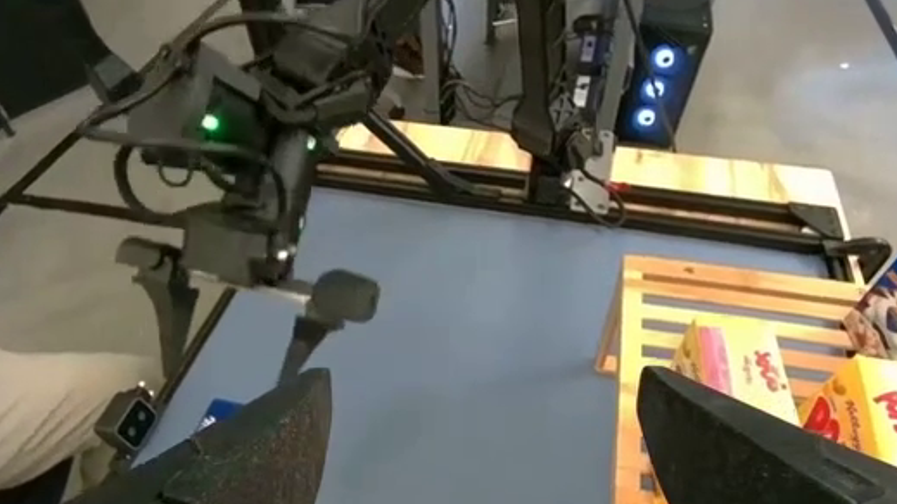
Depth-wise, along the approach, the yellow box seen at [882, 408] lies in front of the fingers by 5 inches.
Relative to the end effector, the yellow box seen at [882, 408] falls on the right.
